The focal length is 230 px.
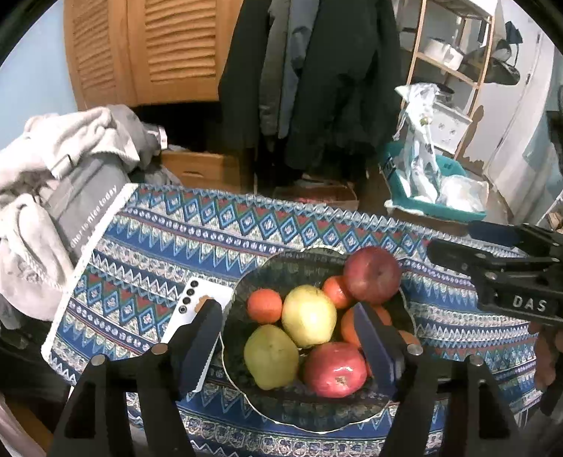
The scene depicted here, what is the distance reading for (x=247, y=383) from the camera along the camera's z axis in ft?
0.704

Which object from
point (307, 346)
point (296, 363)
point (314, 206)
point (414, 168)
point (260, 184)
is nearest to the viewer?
point (296, 363)

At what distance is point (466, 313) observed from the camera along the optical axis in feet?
1.000

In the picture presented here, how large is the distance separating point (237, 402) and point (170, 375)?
216 millimetres

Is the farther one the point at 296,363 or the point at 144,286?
the point at 144,286

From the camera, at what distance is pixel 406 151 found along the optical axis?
1.778 feet

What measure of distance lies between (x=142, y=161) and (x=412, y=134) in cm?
79.1

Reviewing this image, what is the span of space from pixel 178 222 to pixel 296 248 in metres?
0.210

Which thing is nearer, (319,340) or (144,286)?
(319,340)

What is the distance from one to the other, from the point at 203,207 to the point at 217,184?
47.3 cm

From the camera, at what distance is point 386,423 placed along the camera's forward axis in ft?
0.625

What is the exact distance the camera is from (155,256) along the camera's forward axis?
0.339 meters

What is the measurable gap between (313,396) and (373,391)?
0.267ft

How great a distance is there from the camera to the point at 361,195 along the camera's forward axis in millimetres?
747

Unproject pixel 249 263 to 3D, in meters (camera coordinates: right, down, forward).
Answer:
(-0.050, 0.054, 0.355)

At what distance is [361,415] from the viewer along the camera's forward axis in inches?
8.01

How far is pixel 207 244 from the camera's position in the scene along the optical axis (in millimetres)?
363

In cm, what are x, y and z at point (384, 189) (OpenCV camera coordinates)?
(28.2, -11.1, 58.3)

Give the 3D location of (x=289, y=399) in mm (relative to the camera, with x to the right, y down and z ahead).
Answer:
(9, 206, 223)

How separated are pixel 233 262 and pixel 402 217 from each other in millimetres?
445

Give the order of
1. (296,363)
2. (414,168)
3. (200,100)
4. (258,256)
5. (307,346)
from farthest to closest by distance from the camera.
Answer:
1. (200,100)
2. (414,168)
3. (258,256)
4. (307,346)
5. (296,363)

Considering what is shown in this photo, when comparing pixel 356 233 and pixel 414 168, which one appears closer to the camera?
pixel 356 233

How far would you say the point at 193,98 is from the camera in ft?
1.936
